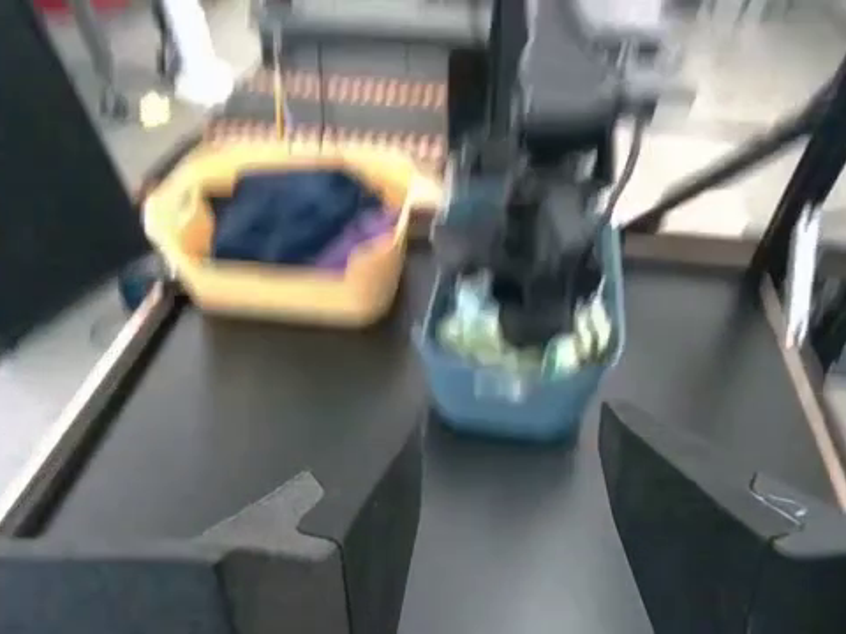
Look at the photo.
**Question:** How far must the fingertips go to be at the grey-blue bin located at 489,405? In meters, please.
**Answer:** 0.397m

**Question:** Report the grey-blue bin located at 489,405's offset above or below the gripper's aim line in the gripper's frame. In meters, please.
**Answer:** down 0.185m

